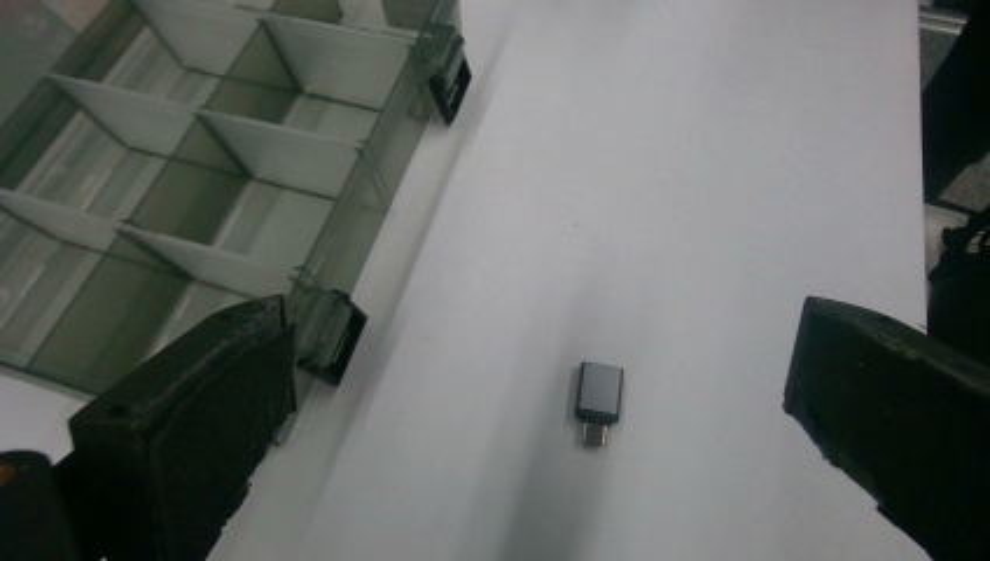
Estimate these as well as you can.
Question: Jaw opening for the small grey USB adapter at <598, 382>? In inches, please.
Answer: 0.6 in

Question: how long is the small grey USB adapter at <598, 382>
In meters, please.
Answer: 0.026 m

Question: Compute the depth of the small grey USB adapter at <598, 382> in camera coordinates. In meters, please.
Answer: 0.172 m

